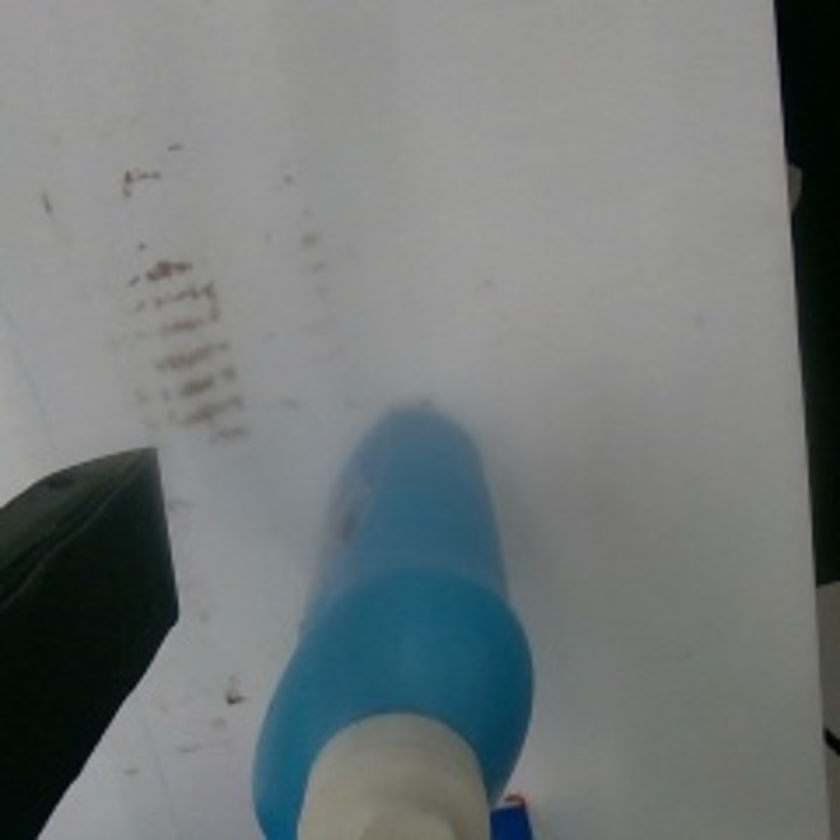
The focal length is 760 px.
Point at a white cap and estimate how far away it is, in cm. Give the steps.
Location: (397, 778)
Endpoints: (309, 777), (481, 777)
Apparent size = 481 − 309 = 172 px
Physical size ≈ 3.0 cm
Distance from the camera = focal length × physical size ÷ apparent size = 760 × 3.0 ÷ 172 = 13.3 cm
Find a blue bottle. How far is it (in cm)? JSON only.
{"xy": [397, 715], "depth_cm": 13.9}
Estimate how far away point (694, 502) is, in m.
0.319
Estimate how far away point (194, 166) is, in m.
0.277
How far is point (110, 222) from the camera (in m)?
0.279
